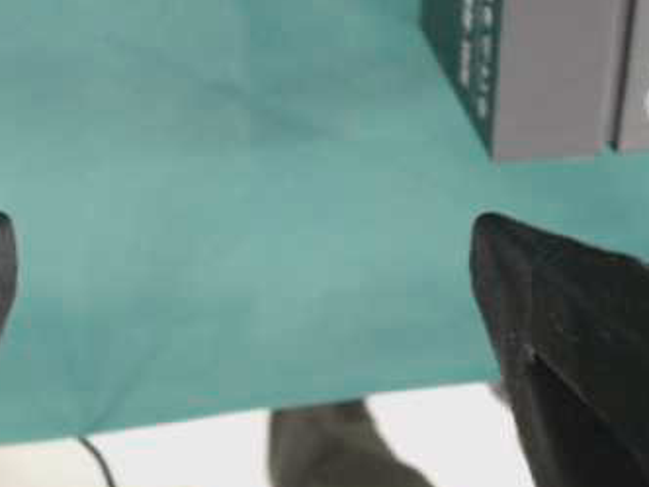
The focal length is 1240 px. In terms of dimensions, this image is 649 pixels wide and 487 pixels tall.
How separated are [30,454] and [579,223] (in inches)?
42.99

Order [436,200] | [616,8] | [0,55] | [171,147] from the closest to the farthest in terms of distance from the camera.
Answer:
1. [616,8]
2. [0,55]
3. [171,147]
4. [436,200]

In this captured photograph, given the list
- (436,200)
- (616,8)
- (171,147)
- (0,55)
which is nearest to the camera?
(616,8)

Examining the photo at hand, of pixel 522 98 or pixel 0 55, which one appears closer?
pixel 522 98

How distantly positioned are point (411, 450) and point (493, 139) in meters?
0.920

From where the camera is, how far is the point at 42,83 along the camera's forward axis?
39.6 centimetres

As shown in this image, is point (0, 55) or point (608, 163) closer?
point (0, 55)

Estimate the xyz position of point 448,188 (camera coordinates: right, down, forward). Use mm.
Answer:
(44, -20, 448)

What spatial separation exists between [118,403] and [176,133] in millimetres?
118

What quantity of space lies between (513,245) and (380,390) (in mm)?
354

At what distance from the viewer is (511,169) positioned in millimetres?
449

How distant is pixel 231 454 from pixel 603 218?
3.516ft

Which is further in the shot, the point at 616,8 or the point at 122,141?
the point at 122,141

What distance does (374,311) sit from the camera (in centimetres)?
47.3

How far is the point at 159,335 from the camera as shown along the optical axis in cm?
46.0

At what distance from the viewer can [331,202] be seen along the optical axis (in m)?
0.442

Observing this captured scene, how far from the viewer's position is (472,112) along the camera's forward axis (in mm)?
355

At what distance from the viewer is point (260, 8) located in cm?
39.6

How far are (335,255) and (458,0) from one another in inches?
4.98

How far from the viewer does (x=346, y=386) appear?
49.1 centimetres

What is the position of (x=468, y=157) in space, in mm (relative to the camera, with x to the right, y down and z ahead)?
(50, -30, 443)

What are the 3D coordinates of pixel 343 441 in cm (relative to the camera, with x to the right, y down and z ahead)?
(1.7, 19.0, 121.0)

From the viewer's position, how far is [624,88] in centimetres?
33.0
